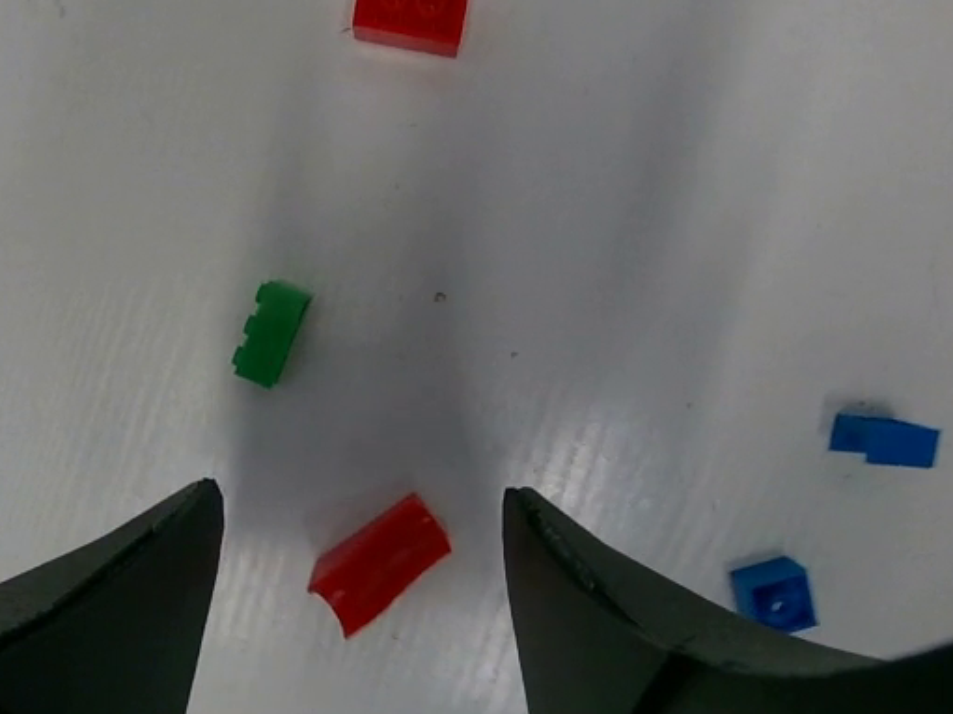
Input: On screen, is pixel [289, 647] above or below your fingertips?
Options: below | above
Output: below
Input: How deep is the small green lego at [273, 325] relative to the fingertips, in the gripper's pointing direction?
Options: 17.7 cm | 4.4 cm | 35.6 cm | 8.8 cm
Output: 4.4 cm
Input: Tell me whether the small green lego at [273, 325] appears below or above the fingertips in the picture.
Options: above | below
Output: above
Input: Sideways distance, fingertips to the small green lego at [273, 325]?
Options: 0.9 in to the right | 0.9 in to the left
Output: 0.9 in to the left
